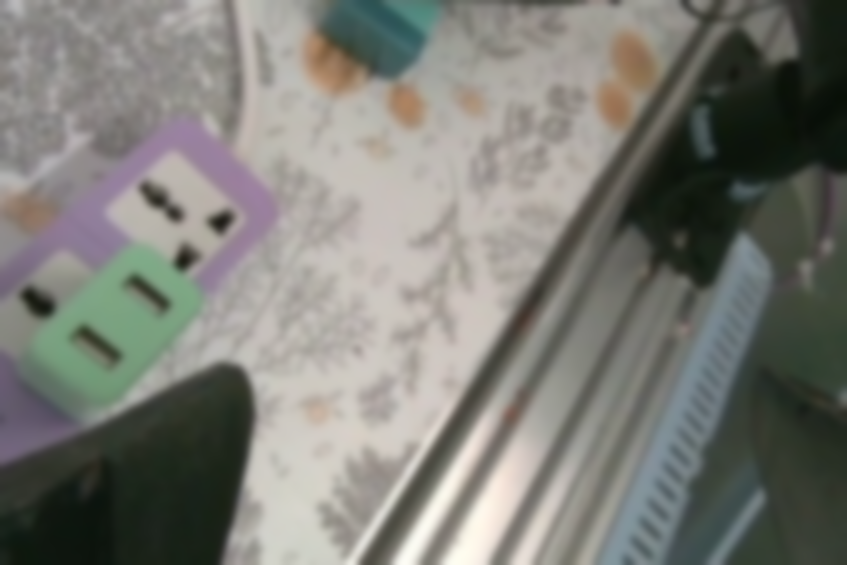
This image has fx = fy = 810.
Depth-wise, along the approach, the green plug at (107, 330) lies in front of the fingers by 36 millimeters.
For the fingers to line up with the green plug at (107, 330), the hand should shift 97 millimeters left.
